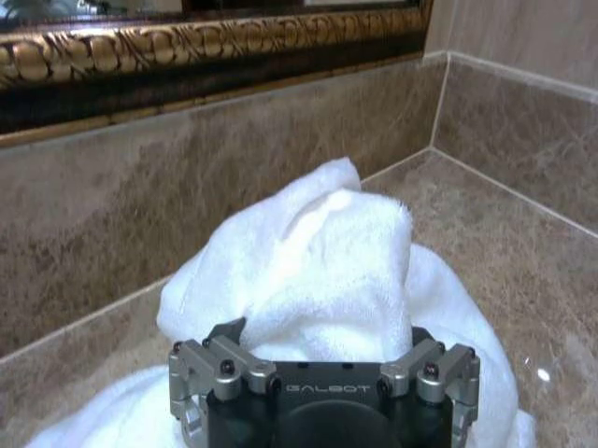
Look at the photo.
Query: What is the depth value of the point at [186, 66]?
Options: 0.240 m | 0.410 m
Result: 0.240 m
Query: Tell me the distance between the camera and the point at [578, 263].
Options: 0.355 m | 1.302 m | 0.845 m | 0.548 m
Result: 0.355 m
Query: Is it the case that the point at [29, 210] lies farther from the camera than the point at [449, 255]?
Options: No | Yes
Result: No
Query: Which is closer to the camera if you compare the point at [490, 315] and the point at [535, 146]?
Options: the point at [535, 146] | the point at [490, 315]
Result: the point at [490, 315]
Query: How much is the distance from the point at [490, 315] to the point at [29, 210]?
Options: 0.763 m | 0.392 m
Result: 0.392 m
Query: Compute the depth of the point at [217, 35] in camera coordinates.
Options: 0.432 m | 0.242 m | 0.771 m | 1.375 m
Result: 0.242 m
